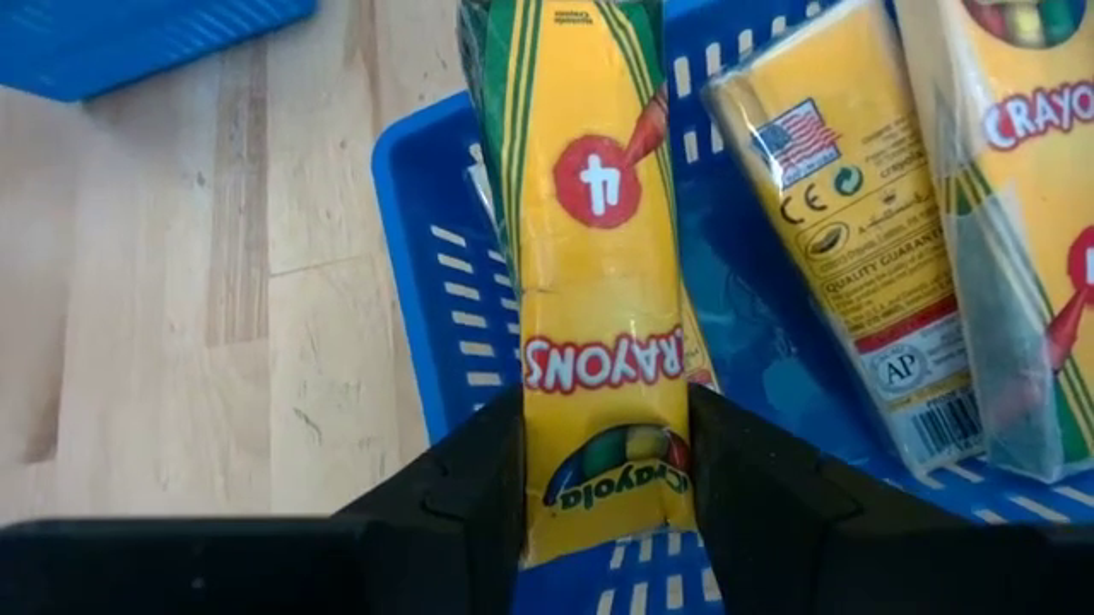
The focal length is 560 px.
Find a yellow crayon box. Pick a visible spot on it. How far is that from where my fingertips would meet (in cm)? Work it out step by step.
Where the fingertips would meet: at (603, 404), depth ~ 10.9 cm
Yellow crayon box: at (597, 257), depth ~ 9.0 cm
Ahead = object depth - fingertip depth = 9.0 - 10.9 = -1.9 cm
Right of the fingertips ~ -0.3 cm
Down from the fingertips ~ -2.7 cm
Straight-line distance = sqrt(ahead**2 + right**2 + down**2) = sqrt((-1.9)**2 + (-0.3)**2 + (-2.7)**2) = 3.3 cm
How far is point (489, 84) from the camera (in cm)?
9.4
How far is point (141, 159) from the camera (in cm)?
22.3
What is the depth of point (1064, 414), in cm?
9.4
